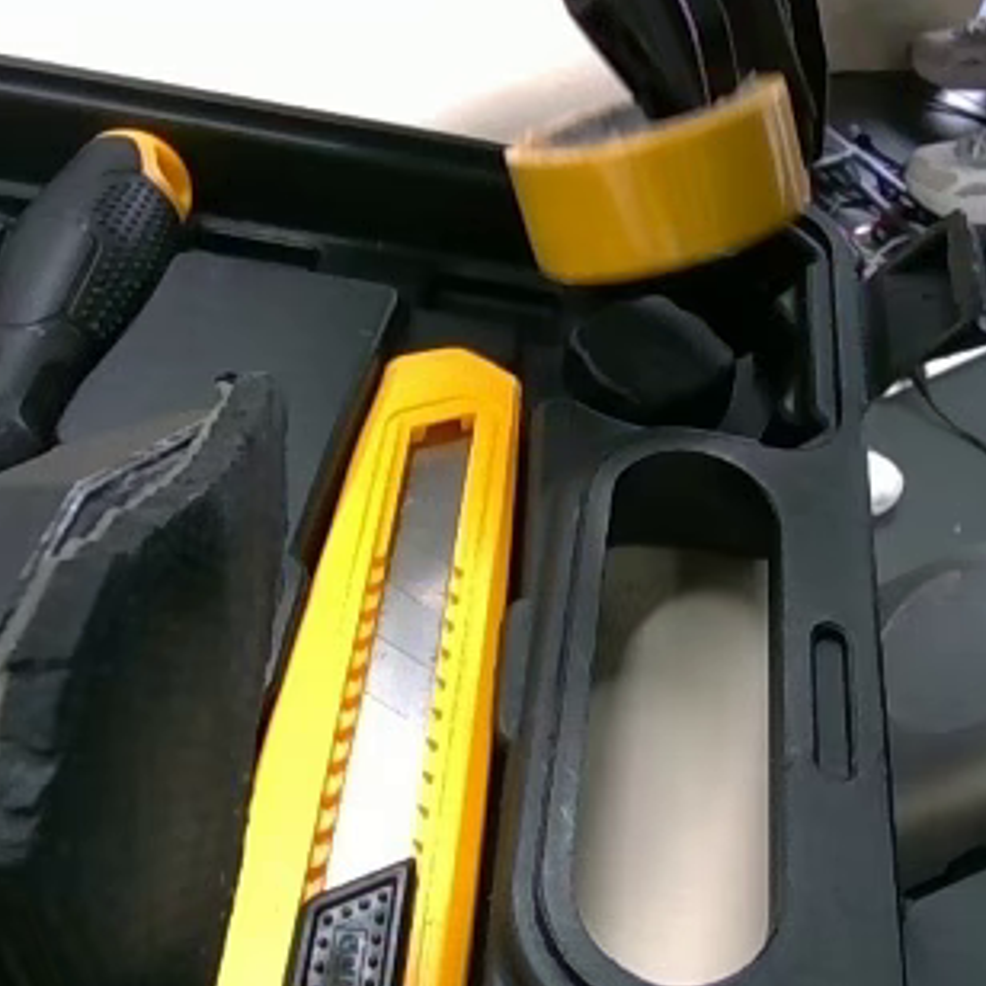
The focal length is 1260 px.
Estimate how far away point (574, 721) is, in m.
0.163
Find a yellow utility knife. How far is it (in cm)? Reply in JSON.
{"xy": [344, 961], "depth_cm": 14.3}
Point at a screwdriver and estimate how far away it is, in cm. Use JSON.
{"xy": [88, 248], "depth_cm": 21.0}
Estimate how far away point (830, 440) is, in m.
0.206
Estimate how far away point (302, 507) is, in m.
0.187
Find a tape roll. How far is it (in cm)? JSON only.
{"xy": [629, 200], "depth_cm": 18.2}
